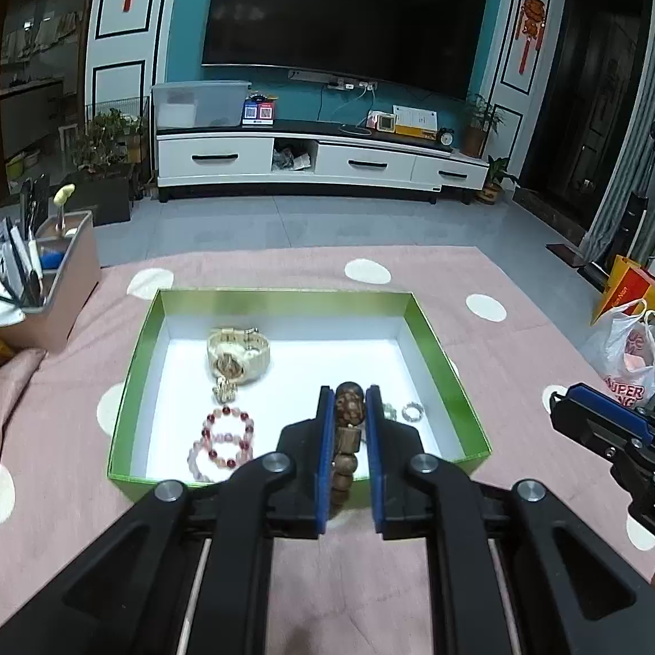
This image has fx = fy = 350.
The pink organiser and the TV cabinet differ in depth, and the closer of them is the pink organiser.
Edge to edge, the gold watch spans 6 cm.
